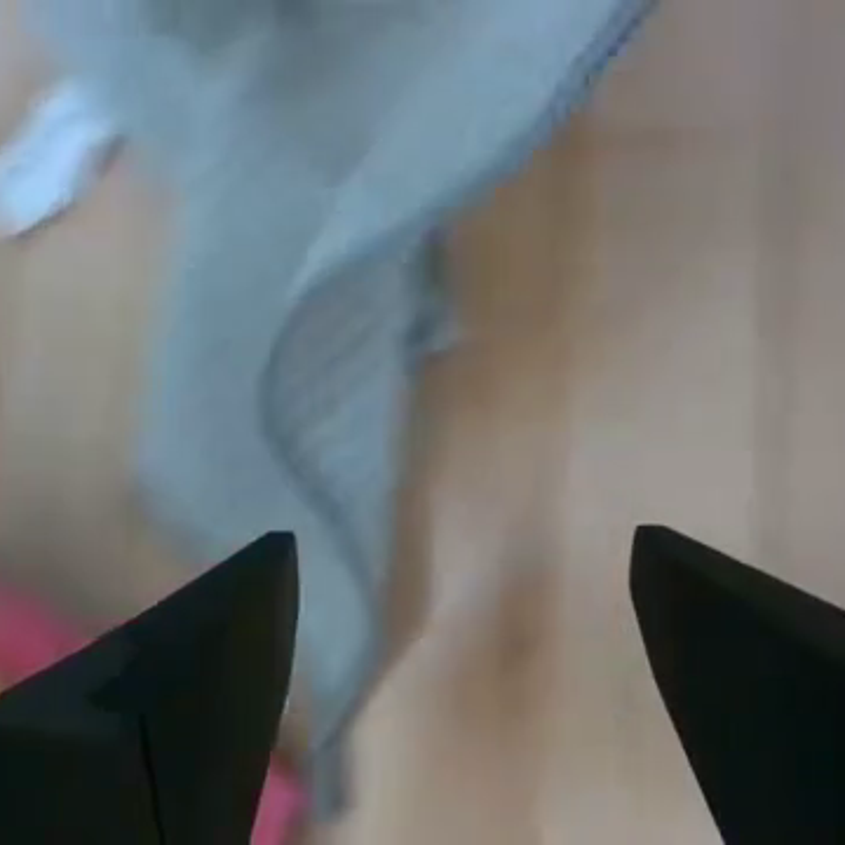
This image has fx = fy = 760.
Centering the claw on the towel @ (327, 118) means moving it 28 mm left and 65 mm up.
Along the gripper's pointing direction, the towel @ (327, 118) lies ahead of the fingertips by 127 mm.
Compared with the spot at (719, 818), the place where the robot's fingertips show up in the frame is higher.
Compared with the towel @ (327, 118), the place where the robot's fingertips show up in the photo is lower.
